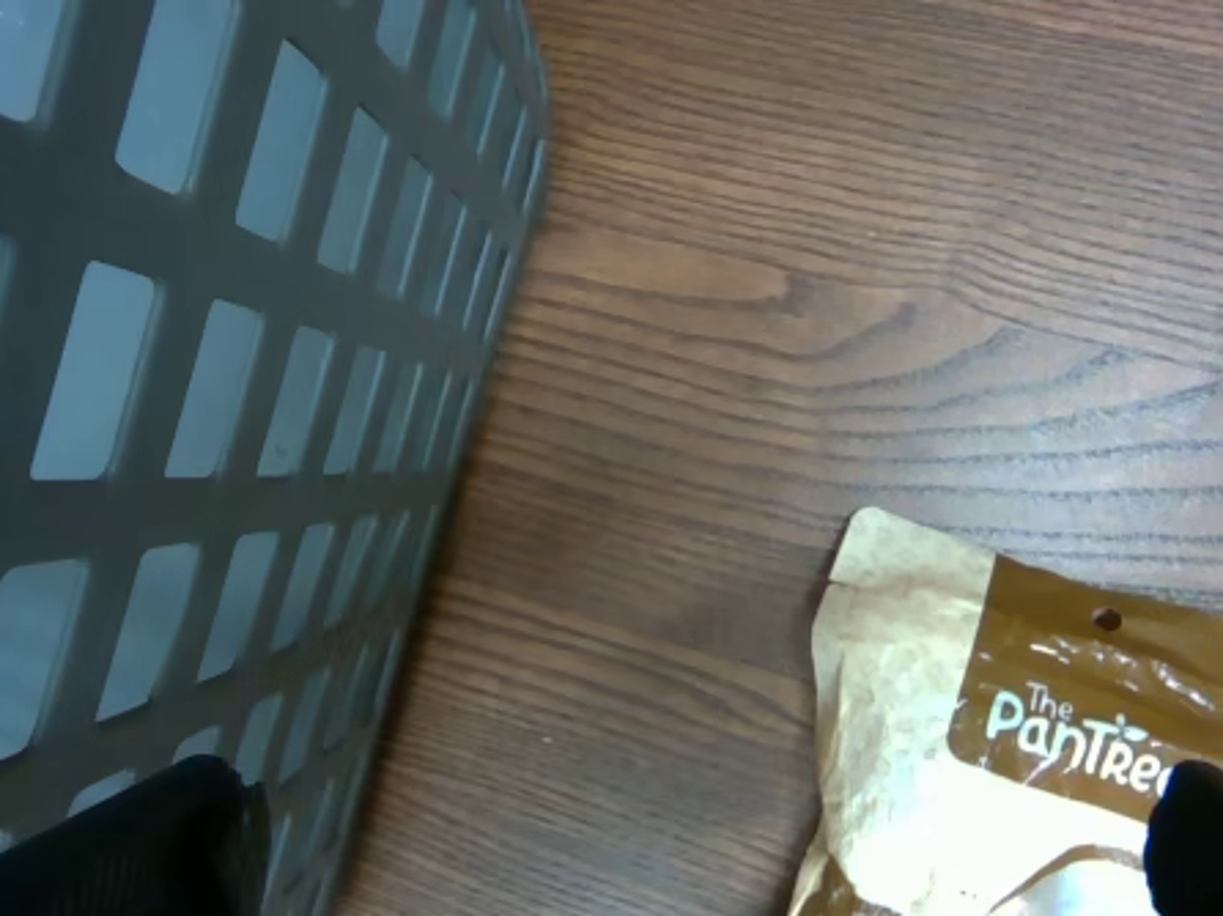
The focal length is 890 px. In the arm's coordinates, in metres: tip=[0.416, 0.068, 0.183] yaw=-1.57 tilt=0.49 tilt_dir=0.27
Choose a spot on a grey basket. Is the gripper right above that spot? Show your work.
Grey basket: at (165, 209)
Spot straight below the gripper: (757, 615)
Gap right in the image ≈ -0.067 m
Gap up in the image ≈ 0.070 m
Image right, in the arm's axes = (cos(yaw), sin(yaw)) = (cos(-1.57), sin(-1.57)) = (0.001, -1.000)
Image up, in the arm's axes = (-sin(yaw), cos(yaw)) = (1.000, 0.001)
Move = gap right × image right + gap up × image up = -0.067 × (0.001, -1.000) + 0.070 × (1.000, 0.001) = (0.070, 0.067) m
New position = tip + move = (0.416, 0.068) + (0.070, 0.067) = (0.486, 0.135) m
Length of the move = √(0.070² + 0.067²) = 0.097 m
Lined up (within 0.02 m)? 0.097 ≥ 0.02, so no
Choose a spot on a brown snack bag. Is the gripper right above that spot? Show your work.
Brown snack bag: at (1024, 687)
Spot straight below the gripper: (757, 615)
Gap right in the image ≈ 0.074 m
Gap up in the image ≈ -0.015 m
Image right, in the arm's axes = (cos(yaw), sin(yaw)) = (cos(-1.57), sin(-1.57)) = (0.001, -1.000)
Image up, in the arm's axes = (-sin(yaw), cos(yaw)) = (1.000, 0.001)
Move = gap right × image right + gap up × image up = 0.074 × (0.001, -1.000) + (-0.015) × (1.000, 0.001) = (-0.015, -0.074) m
New position = tip + move = (0.416, 0.068) + (-0.015, -0.074) = (0.401, -0.006) m
Length of the move = √((-0.015)² + (-0.074)²) = 0.076 m
Lined up (within 0.02 m)? 0.076 ≥ 0.02, so no
